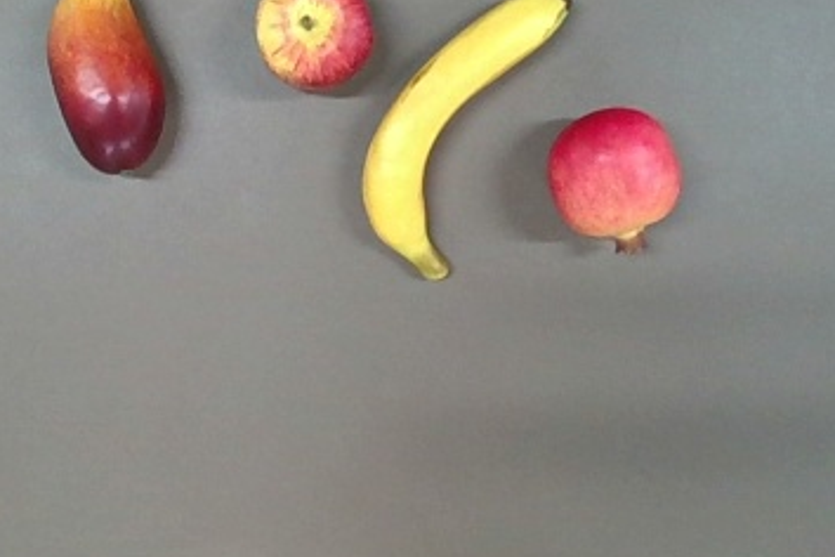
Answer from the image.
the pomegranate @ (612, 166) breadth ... 3.1 in
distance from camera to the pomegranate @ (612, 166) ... 20.6 in
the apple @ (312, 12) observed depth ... 21.0 in
